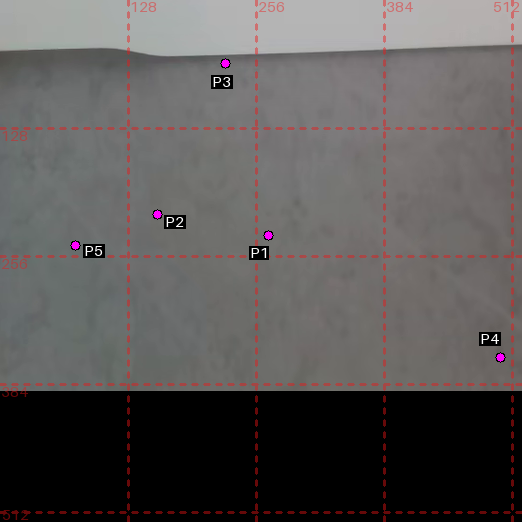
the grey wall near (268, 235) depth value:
21.2 inches
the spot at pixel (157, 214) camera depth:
21.4 inches
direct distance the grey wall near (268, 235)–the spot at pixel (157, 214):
4.2 inches
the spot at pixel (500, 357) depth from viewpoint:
20.3 inches
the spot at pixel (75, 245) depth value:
21.3 inches
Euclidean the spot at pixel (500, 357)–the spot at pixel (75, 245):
15.8 inches
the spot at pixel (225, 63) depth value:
22.4 inches
